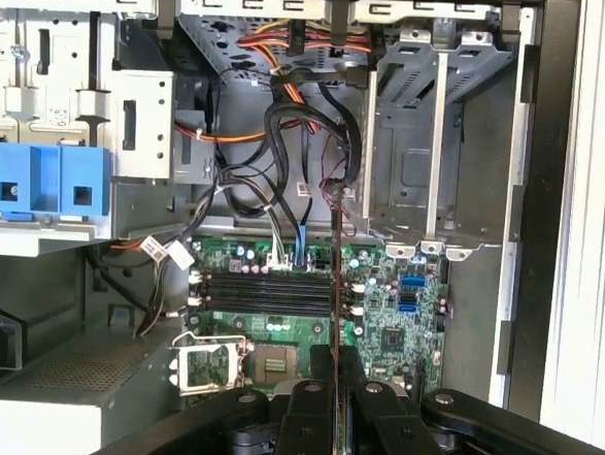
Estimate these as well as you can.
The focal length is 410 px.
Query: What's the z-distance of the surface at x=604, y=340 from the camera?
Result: 391 mm
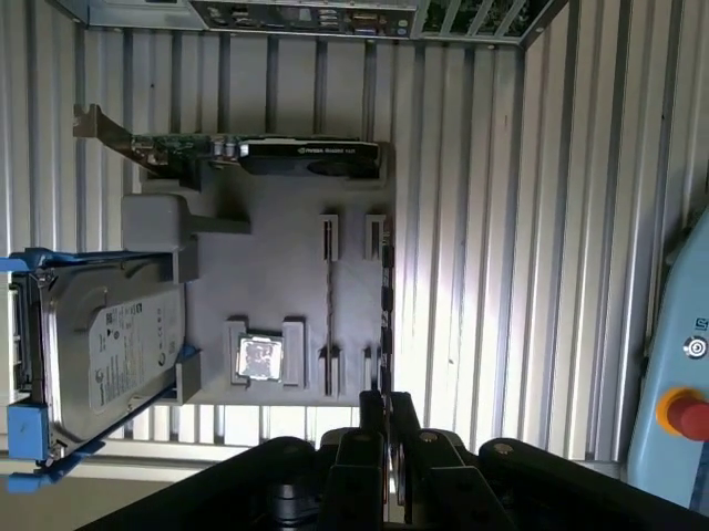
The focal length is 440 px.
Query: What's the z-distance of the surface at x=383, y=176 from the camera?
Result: 340 mm
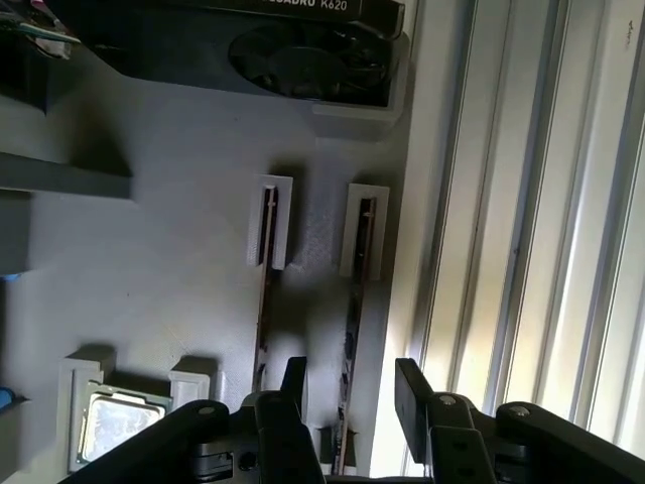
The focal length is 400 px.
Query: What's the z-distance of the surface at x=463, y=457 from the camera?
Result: 82 mm
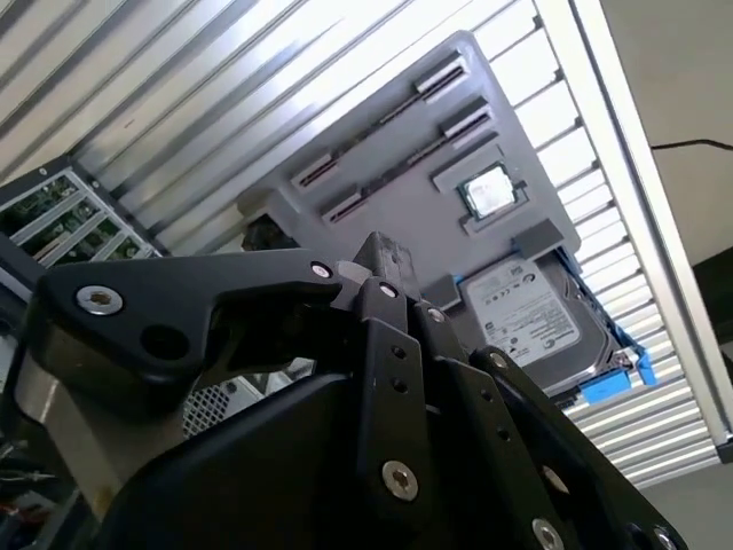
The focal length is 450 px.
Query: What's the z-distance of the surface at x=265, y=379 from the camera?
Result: 426 mm
